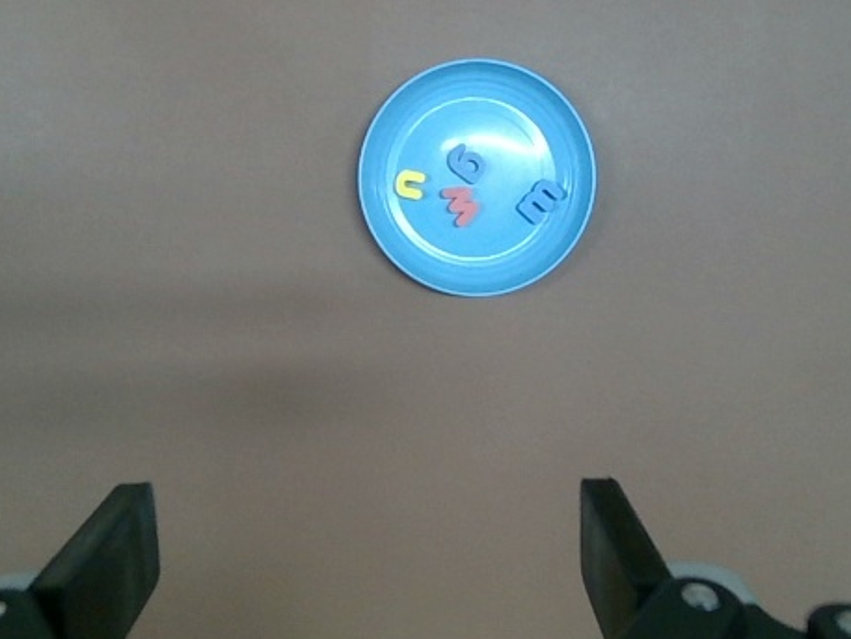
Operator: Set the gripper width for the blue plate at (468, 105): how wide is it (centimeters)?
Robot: Approximately 19.9 cm.
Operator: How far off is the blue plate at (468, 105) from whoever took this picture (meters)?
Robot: 0.616 m.
